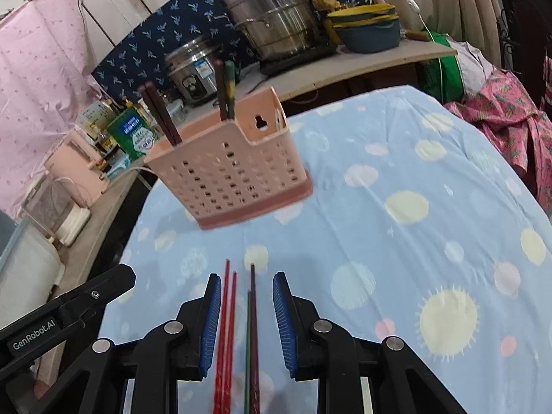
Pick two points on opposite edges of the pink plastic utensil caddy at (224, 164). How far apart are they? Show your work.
True span ≈ 15.6 cm
Edges: (205, 115), (246, 219)
Apparent span = sqrt((246 - 205)^2 + (219 - 115)^2) = 112 px
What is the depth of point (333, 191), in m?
0.298
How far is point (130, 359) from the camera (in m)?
0.065
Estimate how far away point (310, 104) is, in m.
0.641
